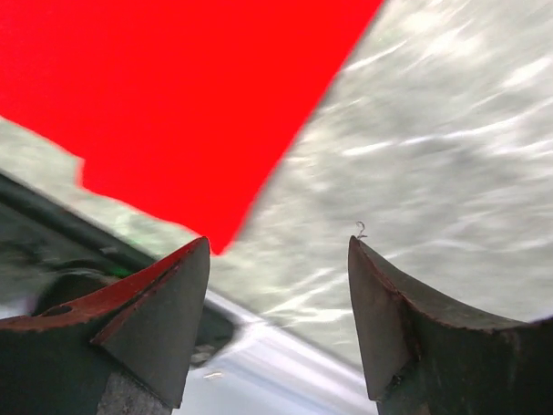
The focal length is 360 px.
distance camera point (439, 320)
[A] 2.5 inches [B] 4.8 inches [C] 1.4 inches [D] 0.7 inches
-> [A] 2.5 inches
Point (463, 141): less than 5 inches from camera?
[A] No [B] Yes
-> [A] No
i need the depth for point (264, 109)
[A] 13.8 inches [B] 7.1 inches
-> [B] 7.1 inches
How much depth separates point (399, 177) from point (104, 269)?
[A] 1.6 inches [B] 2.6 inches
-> [A] 1.6 inches
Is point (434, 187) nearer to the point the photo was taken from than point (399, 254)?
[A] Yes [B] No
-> [A] Yes
